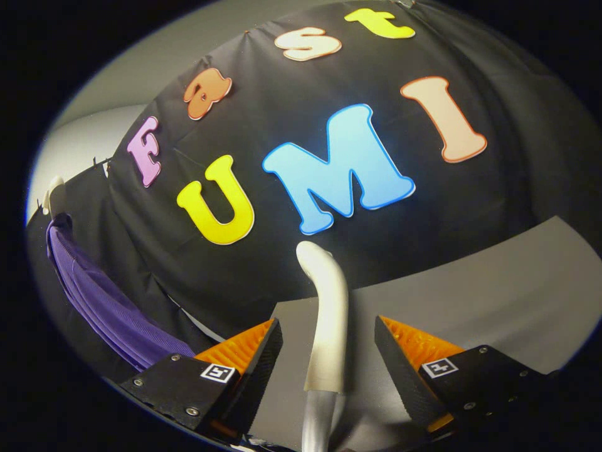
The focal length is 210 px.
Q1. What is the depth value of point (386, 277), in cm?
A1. From the viewpoint of this photo, point (386, 277) is 58.8 centimetres away.

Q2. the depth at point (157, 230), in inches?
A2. The camera is separated from point (157, 230) by 30.1 inches.

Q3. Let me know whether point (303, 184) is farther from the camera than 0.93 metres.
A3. No

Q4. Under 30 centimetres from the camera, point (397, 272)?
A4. No

